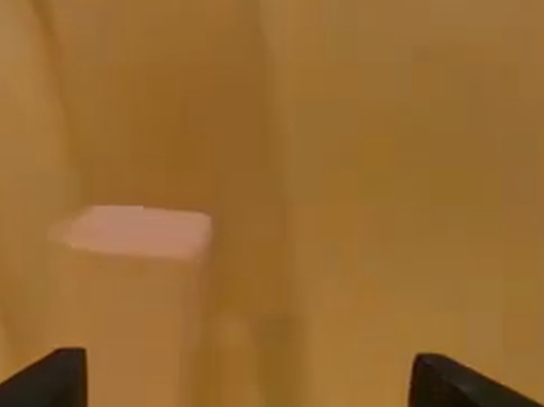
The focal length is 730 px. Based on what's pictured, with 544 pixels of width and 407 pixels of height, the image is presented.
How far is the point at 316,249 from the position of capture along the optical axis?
17.7 centimetres

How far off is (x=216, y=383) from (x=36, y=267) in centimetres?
5.7

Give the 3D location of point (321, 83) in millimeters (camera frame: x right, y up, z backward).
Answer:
(10, 27, -168)

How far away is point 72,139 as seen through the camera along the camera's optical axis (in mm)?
177

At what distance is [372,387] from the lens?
0.183 m

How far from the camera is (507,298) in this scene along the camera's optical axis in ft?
0.572

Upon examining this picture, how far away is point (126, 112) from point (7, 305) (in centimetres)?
6.3

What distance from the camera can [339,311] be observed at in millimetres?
180

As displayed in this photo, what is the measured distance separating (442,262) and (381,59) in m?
0.049

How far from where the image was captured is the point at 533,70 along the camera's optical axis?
16.3 cm

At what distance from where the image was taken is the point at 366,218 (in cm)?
17.4

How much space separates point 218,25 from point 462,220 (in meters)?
0.071

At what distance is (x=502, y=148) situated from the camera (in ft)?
0.548

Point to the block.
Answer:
(130, 327)

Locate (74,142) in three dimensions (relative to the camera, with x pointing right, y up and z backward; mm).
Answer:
(-49, 15, -177)
